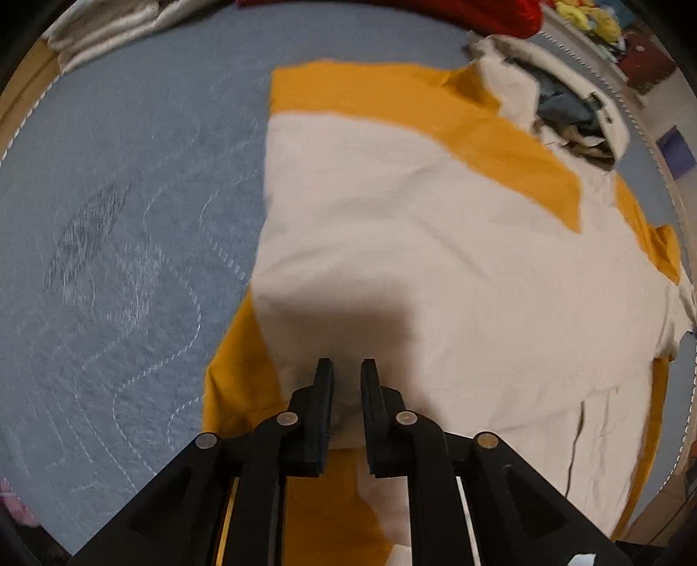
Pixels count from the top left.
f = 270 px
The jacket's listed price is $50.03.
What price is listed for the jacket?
The jacket is listed at $50.03.
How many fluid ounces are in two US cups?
16 fluid ounces
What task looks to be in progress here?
Probably folding a garment
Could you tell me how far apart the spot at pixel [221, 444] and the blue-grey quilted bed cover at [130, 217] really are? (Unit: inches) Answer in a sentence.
The spot at pixel [221, 444] and the blue-grey quilted bed cover at [130, 217] sit about 7.5 inches from each other.
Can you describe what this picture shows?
A black two-fingered gripper is held over a white and mustard-yellow garment lying on a blue-grey quilted surface, with other fabric and items around the edges.
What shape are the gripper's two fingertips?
They are straight, narrow and roughly rectangular.
